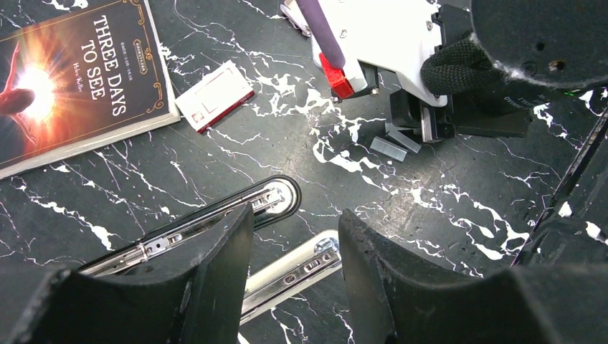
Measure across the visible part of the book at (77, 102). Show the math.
True size ≈ 14.4 cm
Opposite edges: (51, 19), (92, 149)
Size in the image = √((92 - 51)² + (149 - 19)²) = 136 px
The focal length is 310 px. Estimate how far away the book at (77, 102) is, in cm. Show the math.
Distance from the camera = focal length × true size / size in the image = 310 × 14.4 / 136 = 32.8 cm
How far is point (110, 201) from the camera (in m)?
0.306
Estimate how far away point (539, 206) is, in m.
0.288
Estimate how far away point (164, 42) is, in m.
0.318
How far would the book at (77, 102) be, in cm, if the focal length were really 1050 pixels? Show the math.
Distance from the camera = focal length × true size / size in the image = 1050 × 14.4 / 136 = 111.2 cm
